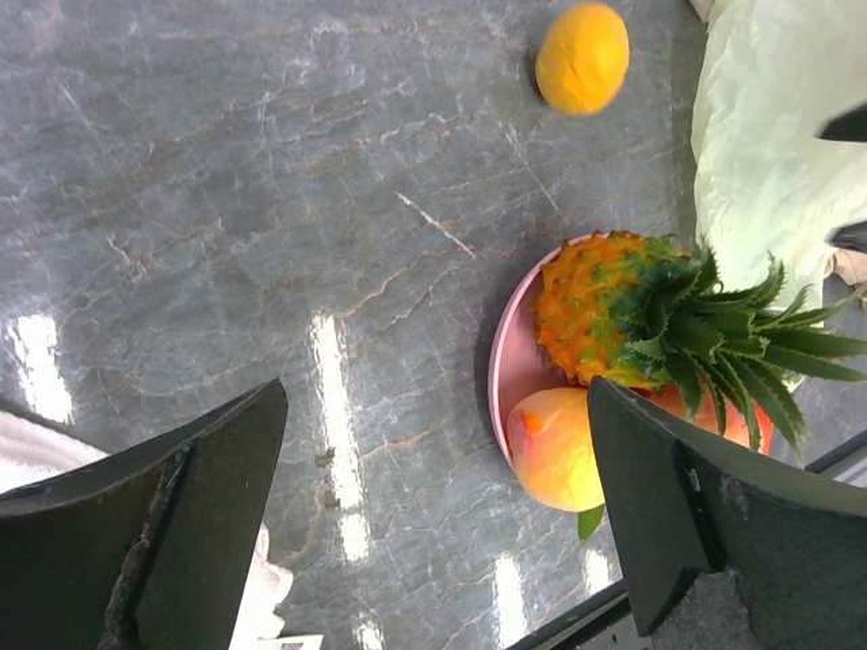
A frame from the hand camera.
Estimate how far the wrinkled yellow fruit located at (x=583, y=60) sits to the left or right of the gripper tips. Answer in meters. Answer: Right: 0.090 meters.
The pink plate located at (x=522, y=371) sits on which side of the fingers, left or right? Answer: Right.
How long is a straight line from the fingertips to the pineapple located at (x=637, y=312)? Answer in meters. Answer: 0.164 meters.
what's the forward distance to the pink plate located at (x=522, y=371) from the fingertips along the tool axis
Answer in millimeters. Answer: 132 millimeters.
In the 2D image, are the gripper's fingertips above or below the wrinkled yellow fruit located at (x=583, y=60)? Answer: Below.
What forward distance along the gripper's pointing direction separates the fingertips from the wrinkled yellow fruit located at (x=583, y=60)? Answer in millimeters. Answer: 253 millimeters.
